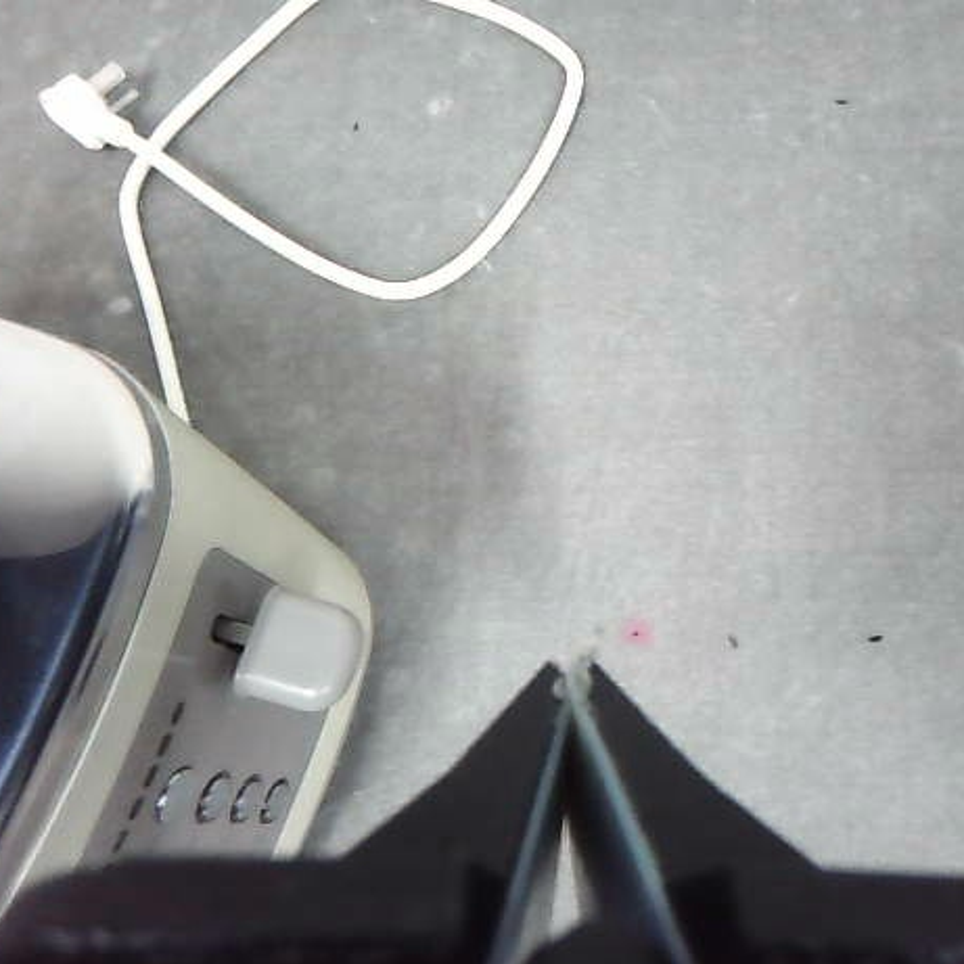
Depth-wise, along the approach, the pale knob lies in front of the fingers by 3 inches.
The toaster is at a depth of 8 inches.
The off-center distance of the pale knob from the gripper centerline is 3 inches left.
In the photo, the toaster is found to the left of the gripper.
